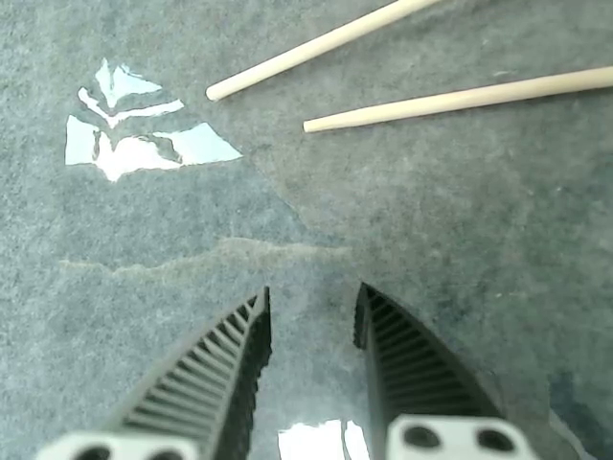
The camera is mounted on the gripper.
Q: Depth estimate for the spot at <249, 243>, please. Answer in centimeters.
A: 16.0 centimeters
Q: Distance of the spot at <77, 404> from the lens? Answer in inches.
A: 6.7 inches
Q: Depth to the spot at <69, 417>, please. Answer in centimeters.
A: 17.1 centimeters
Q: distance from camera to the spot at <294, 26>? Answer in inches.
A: 6.7 inches
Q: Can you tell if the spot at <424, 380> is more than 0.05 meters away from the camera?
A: yes
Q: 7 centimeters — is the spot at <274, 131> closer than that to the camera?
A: no
